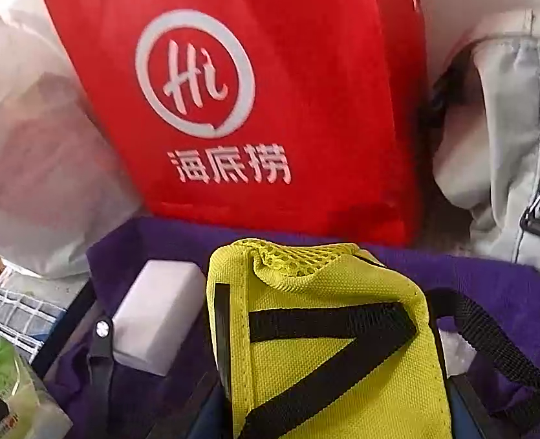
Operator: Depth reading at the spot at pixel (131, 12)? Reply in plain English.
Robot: In camera coordinates, the spot at pixel (131, 12) has a depth of 20.9 cm.
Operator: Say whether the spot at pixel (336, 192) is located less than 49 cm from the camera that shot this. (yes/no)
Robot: Yes.
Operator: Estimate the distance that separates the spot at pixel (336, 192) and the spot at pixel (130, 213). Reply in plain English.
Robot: The straight-line distance between the spot at pixel (336, 192) and the spot at pixel (130, 213) is 21.3 cm.
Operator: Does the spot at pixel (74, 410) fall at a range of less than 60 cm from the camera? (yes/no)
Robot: Yes.
